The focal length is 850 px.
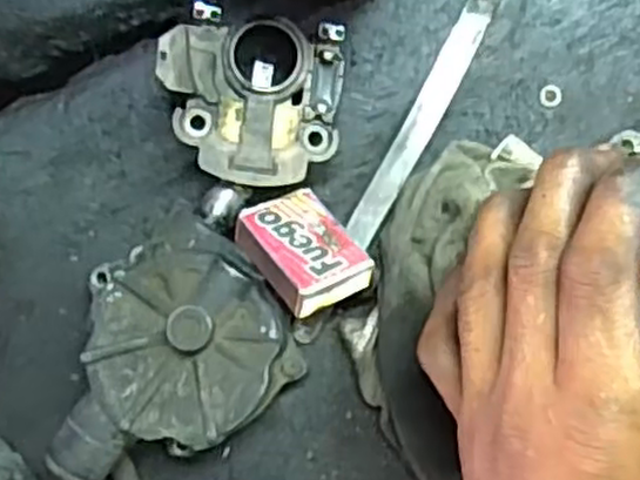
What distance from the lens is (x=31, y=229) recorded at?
0.414 metres

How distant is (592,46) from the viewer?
366 millimetres

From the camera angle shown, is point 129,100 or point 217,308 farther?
point 129,100

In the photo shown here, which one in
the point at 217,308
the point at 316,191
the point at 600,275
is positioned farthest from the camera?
the point at 316,191

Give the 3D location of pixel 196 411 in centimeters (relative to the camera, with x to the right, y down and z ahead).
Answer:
(-4.9, 6.9, 35.1)

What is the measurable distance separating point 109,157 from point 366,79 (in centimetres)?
12.5

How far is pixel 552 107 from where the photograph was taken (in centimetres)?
37.3

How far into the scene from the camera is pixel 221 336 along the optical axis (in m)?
0.349

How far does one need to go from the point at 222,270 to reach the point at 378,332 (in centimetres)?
7.8

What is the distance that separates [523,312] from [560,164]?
0.048m

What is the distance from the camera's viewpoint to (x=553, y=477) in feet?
0.749

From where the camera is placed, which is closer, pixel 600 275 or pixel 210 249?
pixel 600 275

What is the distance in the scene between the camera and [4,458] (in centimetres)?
40.0

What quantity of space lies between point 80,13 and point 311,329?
17.8 cm

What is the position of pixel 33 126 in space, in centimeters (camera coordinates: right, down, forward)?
(-13.3, -5.3, 40.8)

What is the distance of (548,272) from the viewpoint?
0.788 feet

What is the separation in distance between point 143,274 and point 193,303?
0.082 feet

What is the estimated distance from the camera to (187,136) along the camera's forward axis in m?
0.362

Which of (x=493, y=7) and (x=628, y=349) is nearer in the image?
(x=628, y=349)

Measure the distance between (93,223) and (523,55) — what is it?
0.213m

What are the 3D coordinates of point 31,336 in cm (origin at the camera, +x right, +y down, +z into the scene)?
(-13.6, 4.6, 42.0)

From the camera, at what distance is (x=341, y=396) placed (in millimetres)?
400

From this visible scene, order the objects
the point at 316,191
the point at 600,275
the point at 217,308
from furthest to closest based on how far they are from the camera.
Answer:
the point at 316,191
the point at 217,308
the point at 600,275
